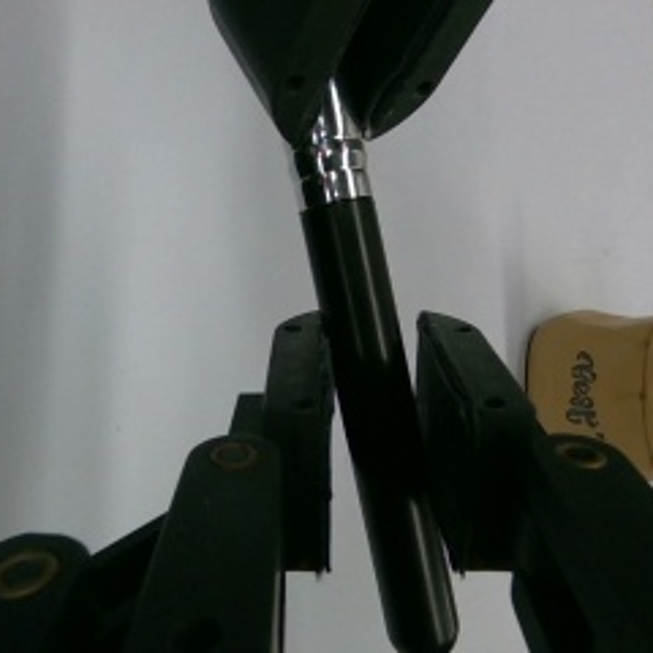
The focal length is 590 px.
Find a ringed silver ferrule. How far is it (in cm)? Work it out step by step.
Location: (330, 159)
Opposite edges: (293, 150), (360, 138)
Size in the image = √((360 − 293)² + (150 − 138)²) = 68 px
Actual size ≈ 1.1 cm
Depth = focal length × actual size / size in the image = 590 × 1.1 / 68 = 9.5 cm
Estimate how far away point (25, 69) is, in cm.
16.3
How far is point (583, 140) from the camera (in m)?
0.357
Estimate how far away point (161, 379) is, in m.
0.179
